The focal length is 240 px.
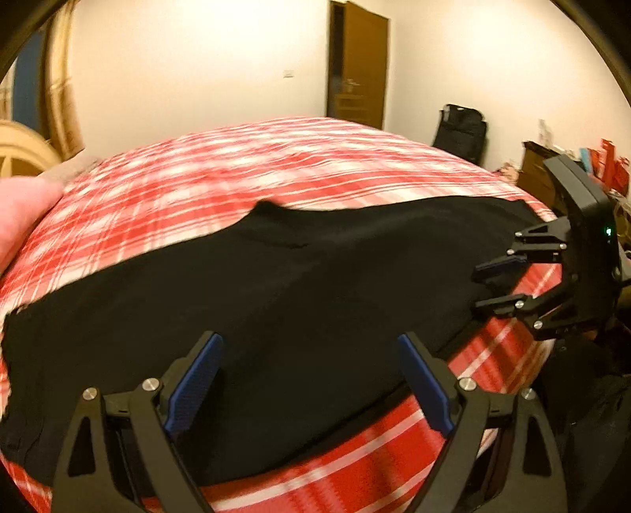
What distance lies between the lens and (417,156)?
643mm

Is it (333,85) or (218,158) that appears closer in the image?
(218,158)

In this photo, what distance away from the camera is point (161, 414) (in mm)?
57

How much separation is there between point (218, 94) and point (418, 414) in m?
2.38

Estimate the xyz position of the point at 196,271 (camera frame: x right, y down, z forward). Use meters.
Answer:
(-0.092, 0.002, 0.185)

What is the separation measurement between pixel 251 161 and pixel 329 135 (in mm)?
405

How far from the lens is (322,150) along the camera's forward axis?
1.861 ft

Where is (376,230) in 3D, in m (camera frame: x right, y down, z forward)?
(0.072, -0.041, 0.249)

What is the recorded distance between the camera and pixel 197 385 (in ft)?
0.27

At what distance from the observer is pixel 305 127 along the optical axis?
0.97 m

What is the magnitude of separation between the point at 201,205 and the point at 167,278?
186mm

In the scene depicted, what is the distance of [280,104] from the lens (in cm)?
197.6

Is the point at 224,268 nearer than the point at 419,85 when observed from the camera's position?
Yes

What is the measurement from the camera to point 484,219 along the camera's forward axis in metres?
0.30

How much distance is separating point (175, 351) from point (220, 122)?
7.445ft

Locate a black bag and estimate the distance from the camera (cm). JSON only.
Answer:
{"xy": [462, 130], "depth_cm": 166.5}

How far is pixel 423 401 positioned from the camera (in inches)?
3.03

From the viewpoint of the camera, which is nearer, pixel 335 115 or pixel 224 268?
pixel 224 268

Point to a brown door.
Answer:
(359, 62)

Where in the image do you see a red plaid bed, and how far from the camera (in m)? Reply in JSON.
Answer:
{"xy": [276, 165], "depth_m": 0.486}
